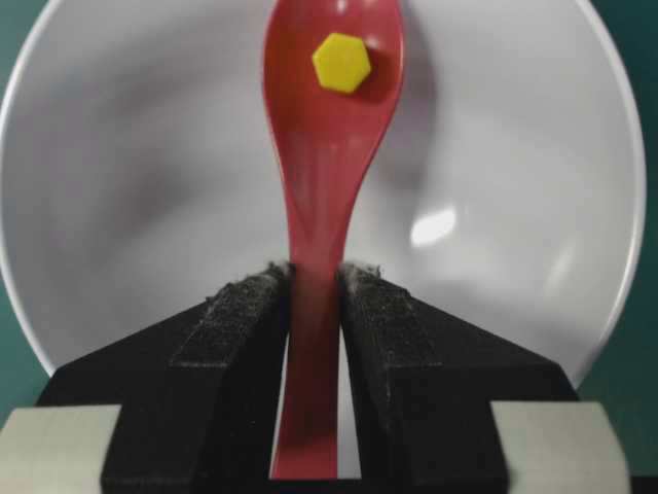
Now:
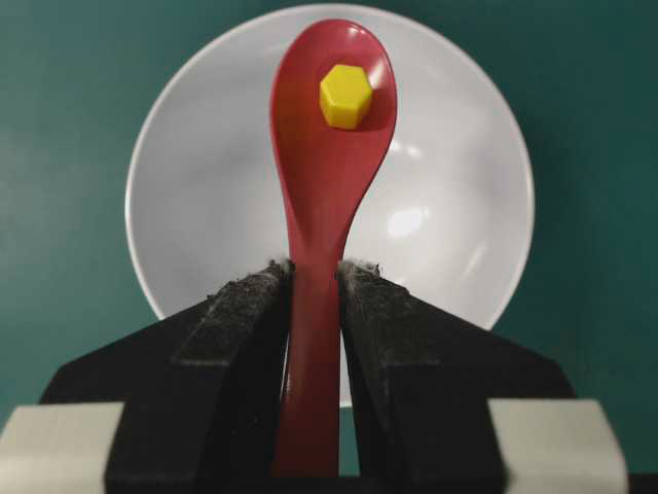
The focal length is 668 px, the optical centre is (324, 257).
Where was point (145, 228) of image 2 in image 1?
[35, 250]
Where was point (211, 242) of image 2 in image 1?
[149, 244]
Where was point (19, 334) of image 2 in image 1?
out of view
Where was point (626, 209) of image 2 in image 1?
out of view
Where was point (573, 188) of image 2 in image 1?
out of view
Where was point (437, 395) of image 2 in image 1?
on the gripper
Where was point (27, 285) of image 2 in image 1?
out of view
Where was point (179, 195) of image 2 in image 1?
[91, 185]
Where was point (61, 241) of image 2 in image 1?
out of view
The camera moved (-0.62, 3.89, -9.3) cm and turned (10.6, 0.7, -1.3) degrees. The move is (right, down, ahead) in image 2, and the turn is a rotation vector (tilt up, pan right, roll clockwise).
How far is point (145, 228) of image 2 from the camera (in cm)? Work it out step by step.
Match in image 1: (35, 250)
Lens distortion: small
Without the rotation = (35, 250) rotated by (-10.6, -0.7, 1.3) degrees = (20, 368)
Shift in y = 368 − 228 = 140 px
Pixels from centre = 368 − 257 = 111 px
Depth = (focal length × move down − pixels from centre × move ahead) ÷ shift = (668 × 3.89 − 111 × (-9.3)) ÷ 140 = (2598.52 − (-1032.3)) ÷ 140 = 3630.82 ÷ 140 = 25.9 cm
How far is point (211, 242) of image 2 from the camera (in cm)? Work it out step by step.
Match in image 1: (149, 244)
Lens distortion: small
Without the rotation = (149, 244) rotated by (-10.6, -0.7, 1.3) degrees = (137, 365)
Shift in y = 365 − 242 = 123 px
Pixels from centre = 365 − 257 = 108 px
Depth = (focal length × move down − pixels from centre × move ahead) ÷ shift = (668 × 3.89 − 108 × (-9.3)) ÷ 123 = (2598.52 − (-1004.4)) ÷ 123 = 3602.92 ÷ 123 = 29.3 cm
